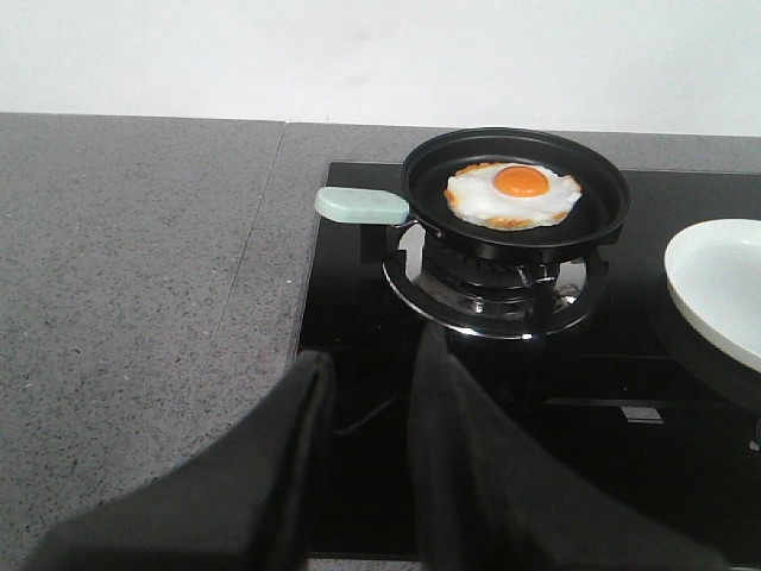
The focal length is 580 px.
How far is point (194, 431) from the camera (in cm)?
35.7
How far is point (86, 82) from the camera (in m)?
0.68
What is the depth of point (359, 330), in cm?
42.4
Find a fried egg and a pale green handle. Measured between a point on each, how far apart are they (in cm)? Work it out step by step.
Fried egg: pixel (492, 195), depth ≈ 43.2 cm
Pale green handle: pixel (341, 205), depth ≈ 34.4 cm
Gap in the image plane ≈ 10.7 cm
Depth gap = 43.2 − 34.4 = 8.8 cm
Straight-line distance = √(gap in the image plane² + depth gap²) = √(10.7² + 8.8²) = 13.9 cm
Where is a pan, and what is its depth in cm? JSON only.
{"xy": [592, 223], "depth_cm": 41.6}
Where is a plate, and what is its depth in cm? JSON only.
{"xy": [711, 261], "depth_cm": 48.4}
